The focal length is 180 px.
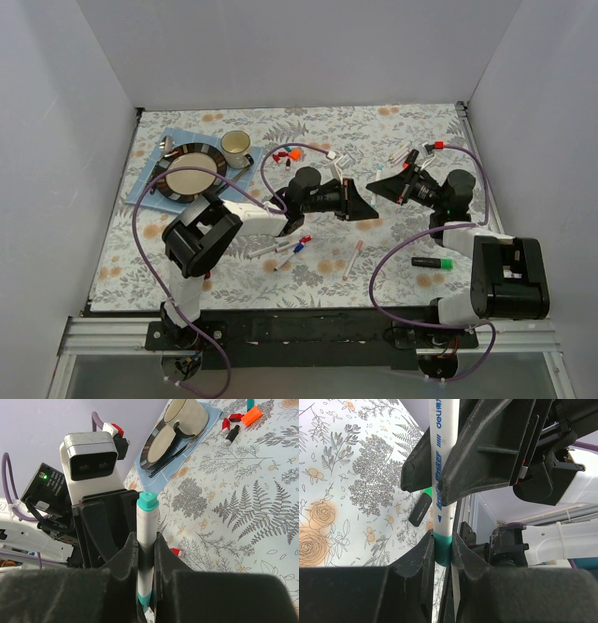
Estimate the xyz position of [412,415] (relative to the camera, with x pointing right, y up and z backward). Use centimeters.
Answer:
(-8.5, 25.3, -47.4)

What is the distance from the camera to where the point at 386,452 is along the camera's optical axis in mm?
332

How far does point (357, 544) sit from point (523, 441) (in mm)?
220

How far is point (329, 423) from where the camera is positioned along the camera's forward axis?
0.252 meters

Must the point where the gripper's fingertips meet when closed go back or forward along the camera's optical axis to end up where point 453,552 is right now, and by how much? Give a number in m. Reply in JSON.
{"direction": "back", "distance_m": 0.052}

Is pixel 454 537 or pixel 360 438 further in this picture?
pixel 360 438

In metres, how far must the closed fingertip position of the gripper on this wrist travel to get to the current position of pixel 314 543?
0.148

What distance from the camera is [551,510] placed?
662 mm

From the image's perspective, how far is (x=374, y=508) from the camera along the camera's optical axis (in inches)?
10.80

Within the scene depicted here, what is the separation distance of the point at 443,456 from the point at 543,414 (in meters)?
0.087

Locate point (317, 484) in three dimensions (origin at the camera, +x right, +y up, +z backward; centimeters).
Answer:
(-15.2, 3.3, -21.7)

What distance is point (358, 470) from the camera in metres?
0.270

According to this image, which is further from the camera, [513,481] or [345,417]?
[345,417]

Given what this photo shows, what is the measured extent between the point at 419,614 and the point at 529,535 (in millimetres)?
331

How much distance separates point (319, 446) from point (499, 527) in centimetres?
34.3

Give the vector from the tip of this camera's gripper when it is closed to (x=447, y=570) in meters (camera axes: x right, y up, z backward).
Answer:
(0.006, -0.102, -0.227)

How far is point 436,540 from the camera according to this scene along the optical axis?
0.390 ft

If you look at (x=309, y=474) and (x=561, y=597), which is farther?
(x=309, y=474)

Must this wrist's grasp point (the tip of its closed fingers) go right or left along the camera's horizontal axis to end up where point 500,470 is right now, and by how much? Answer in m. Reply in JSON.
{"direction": "right", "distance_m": 0.039}

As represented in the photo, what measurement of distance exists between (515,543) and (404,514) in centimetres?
21.6

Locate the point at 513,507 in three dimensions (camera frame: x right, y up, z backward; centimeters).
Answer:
(25.8, 2.1, -68.4)

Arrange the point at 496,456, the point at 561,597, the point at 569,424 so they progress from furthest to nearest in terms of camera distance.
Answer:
1. the point at 569,424
2. the point at 496,456
3. the point at 561,597

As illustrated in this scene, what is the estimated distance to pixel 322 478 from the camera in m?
0.224

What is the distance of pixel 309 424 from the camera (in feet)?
0.752

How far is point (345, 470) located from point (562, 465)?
0.278 meters

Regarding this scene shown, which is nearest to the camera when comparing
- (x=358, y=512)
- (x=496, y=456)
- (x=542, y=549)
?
(x=496, y=456)

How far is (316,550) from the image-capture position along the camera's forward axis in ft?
0.644
